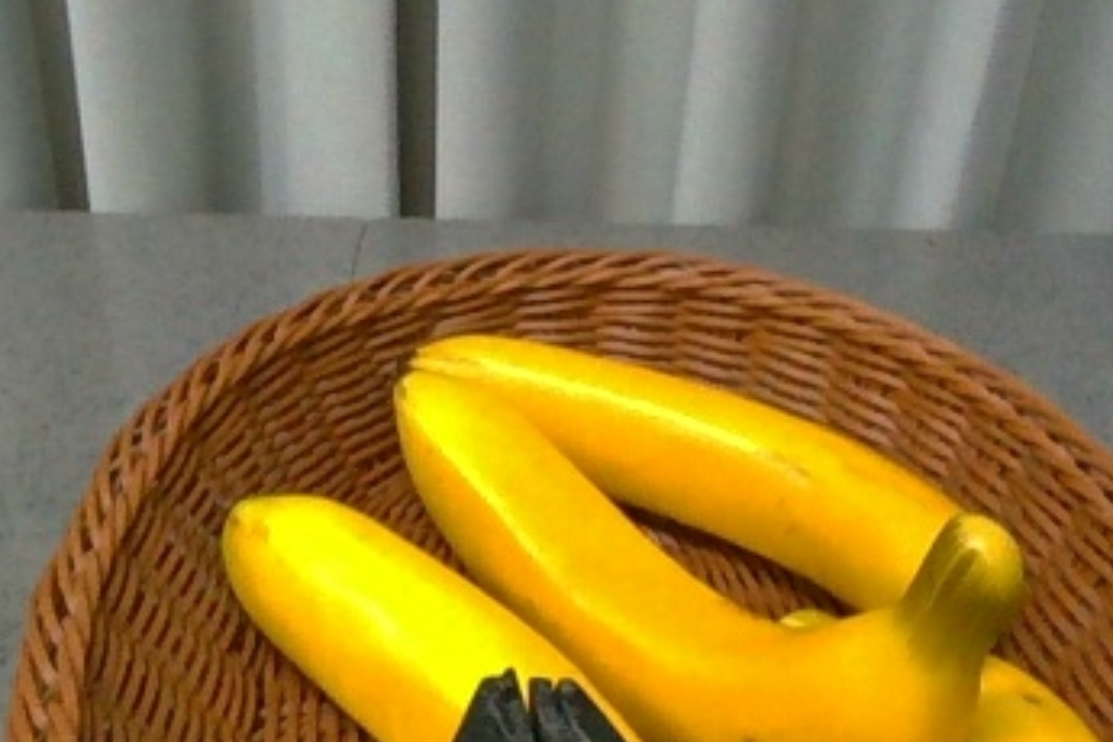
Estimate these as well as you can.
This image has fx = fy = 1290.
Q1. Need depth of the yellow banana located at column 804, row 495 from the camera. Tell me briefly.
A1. Estimated at 0.346 meters.

